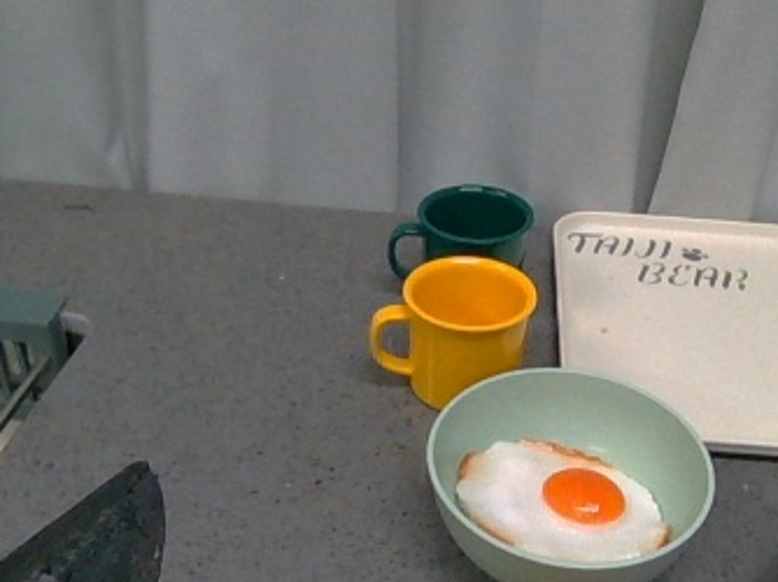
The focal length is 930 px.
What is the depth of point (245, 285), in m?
0.659
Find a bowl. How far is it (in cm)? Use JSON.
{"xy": [590, 413], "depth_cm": 49.2}
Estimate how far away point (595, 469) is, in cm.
48.2
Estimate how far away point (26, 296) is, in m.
0.628
